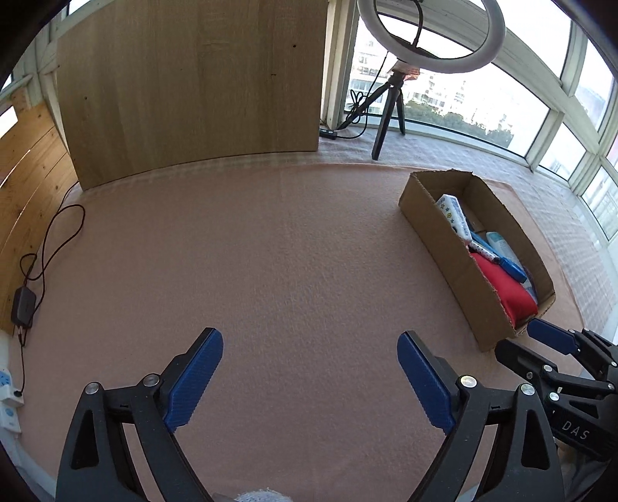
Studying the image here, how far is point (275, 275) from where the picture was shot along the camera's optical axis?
0.882ft

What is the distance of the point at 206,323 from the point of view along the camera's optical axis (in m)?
0.23

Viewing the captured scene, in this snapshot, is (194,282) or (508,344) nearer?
(508,344)

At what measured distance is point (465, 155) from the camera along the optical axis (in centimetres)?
52.5

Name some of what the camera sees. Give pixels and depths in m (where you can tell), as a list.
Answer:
- red pouch [510,289]: 0.206 m
- black adapter [24,305]
- wooden panel [193,85]: 0.283 m
- cardboard box [432,234]: 0.287 m
- white tissue pack [454,216]: 0.264 m

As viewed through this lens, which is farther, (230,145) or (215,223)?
(230,145)

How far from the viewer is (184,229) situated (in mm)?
297

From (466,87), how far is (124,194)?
0.91m

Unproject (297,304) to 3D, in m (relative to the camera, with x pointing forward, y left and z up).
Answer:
(0.252, 0.014, -0.044)

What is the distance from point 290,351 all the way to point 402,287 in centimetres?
15.2

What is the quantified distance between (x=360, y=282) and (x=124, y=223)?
0.37 m

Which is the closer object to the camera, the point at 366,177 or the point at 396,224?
the point at 396,224

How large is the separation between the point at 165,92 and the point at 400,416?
1.875ft

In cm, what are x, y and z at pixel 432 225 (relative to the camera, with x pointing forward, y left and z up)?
(28.2, -16.0, 5.0)

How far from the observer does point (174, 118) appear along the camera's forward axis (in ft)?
1.04

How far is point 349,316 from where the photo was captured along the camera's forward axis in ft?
0.81

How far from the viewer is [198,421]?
0.569 feet

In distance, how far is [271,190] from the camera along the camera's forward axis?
34.8cm
